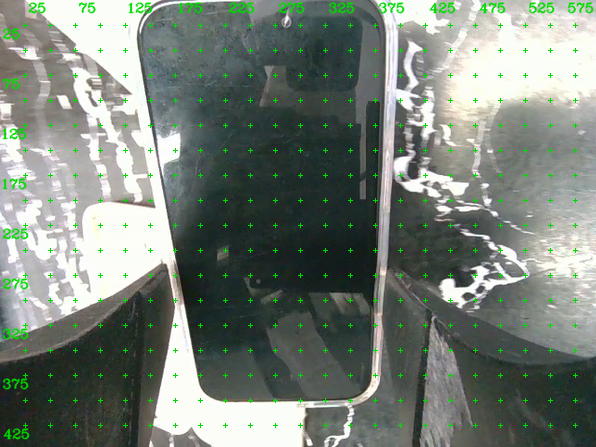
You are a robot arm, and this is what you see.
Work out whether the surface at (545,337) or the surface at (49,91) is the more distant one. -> surface at (49,91)
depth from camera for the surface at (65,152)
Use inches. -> 10.7
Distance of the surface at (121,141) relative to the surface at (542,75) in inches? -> 8.7
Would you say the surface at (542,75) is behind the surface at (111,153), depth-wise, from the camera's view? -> No
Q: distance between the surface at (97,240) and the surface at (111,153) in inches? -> 2.4
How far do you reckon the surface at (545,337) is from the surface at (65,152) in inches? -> 11.7
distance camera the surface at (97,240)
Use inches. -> 10.7
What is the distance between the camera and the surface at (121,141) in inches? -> 9.7
